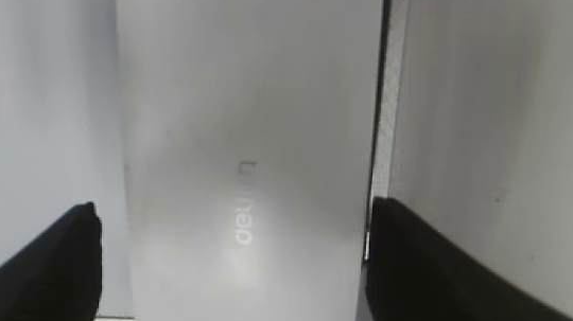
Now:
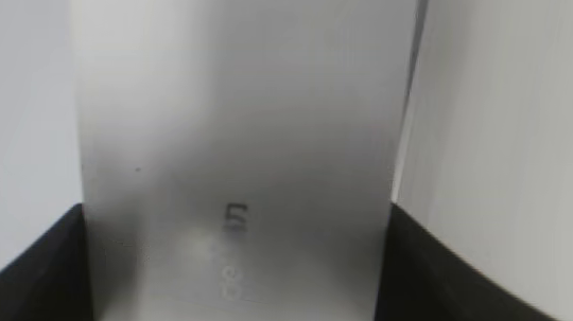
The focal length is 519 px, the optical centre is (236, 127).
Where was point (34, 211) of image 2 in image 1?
out of view
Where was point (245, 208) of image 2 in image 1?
moved
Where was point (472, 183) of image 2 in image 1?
[533, 21]
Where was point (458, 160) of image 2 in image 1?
out of view
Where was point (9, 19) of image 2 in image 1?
out of view
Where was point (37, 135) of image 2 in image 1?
out of view
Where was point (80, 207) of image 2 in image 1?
on the gripper
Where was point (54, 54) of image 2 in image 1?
out of view
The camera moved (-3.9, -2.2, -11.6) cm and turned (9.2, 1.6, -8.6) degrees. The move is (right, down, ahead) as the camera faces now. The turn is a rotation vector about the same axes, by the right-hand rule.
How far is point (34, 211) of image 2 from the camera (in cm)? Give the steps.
Match in image 1: out of view, so can't triangulate
Depth ~ 27.8 cm
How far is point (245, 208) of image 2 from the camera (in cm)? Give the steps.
Match in image 1: it moved, so can't triangulate
Depth ~ 10.2 cm
